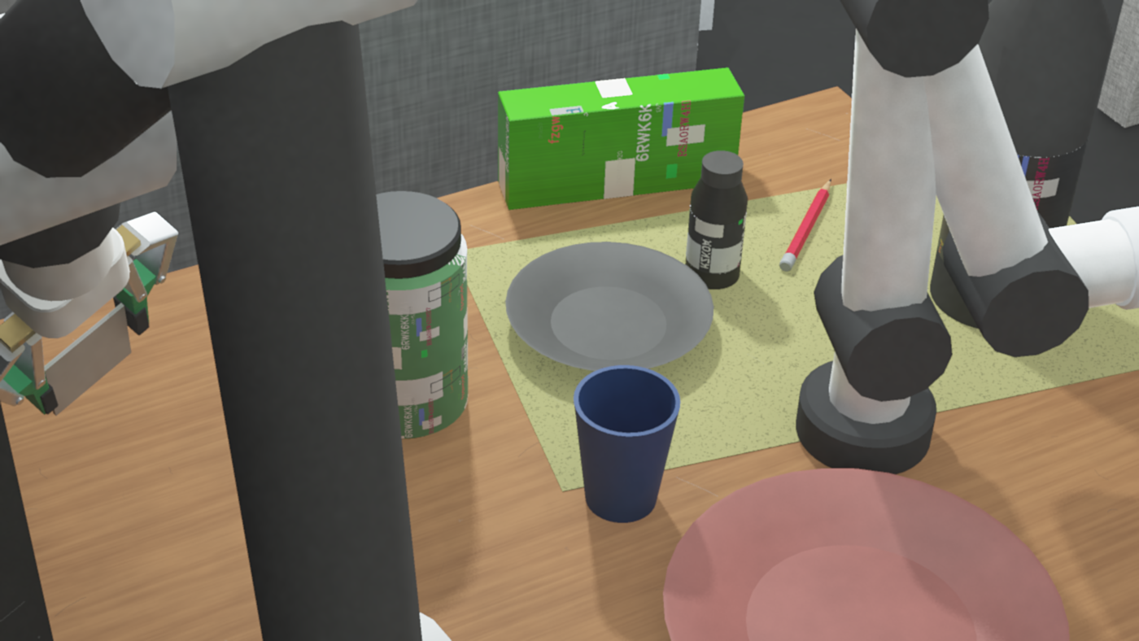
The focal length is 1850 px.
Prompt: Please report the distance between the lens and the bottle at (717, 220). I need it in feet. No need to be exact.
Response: 4 ft

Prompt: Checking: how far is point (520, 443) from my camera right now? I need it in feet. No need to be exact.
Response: 4 ft

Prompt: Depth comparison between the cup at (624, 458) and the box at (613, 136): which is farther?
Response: The box

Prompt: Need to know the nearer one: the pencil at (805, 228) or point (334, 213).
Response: Point (334, 213)

